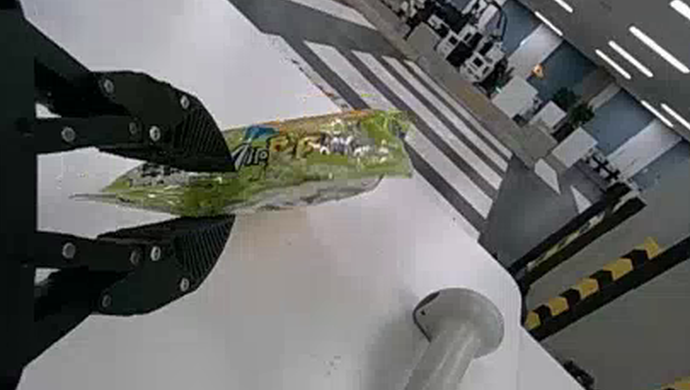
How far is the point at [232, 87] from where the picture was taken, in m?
0.480 m
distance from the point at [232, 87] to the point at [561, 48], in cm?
1469.8 cm
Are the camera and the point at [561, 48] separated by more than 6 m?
Yep
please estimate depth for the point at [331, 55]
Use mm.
3590 mm
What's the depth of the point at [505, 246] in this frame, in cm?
285.1 cm
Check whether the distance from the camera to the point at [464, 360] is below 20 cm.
Nope
